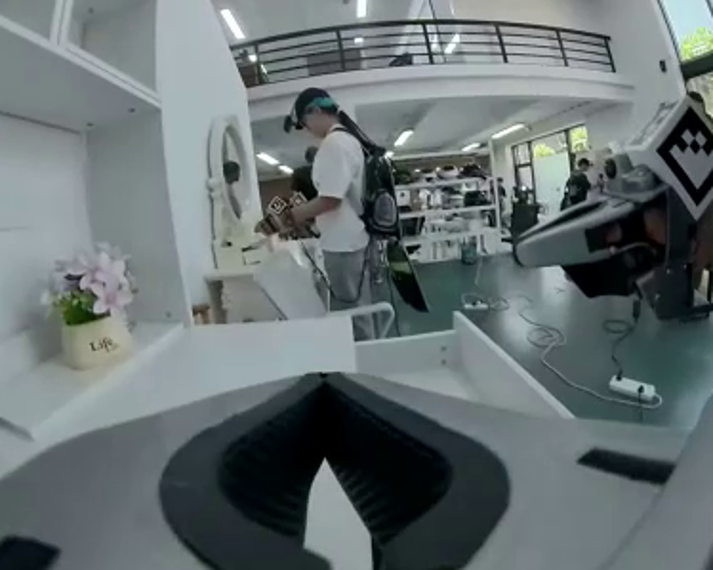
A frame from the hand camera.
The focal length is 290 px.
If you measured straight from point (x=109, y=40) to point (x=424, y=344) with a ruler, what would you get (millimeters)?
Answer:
1035 mm.
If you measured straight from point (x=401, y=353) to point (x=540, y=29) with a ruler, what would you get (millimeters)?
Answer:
5719 mm.
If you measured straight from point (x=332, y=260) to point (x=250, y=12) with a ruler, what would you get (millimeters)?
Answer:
5020 mm.
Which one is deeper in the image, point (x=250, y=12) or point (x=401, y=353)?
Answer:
Point (x=250, y=12).
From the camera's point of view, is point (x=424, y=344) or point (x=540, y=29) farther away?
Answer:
Point (x=540, y=29).
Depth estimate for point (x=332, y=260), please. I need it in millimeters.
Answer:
1342 mm.
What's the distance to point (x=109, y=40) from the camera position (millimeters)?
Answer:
385 mm.
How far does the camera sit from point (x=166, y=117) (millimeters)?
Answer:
496 mm.
